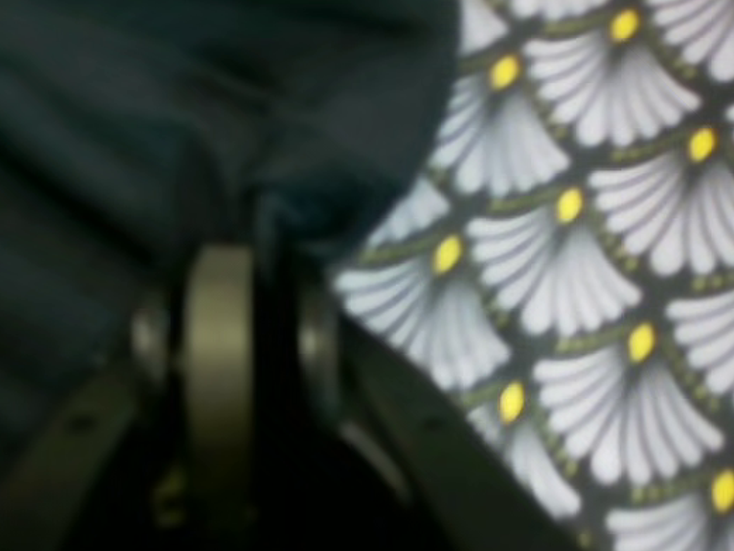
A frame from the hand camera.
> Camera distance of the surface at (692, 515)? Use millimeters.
138 millimeters
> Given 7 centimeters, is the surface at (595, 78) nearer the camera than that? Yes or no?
no
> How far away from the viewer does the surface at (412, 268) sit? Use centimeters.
13.8 centimeters
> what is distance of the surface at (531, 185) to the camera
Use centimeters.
15.0 centimeters
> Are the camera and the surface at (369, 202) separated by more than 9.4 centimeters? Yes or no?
yes
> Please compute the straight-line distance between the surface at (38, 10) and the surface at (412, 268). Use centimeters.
7.7 centimeters
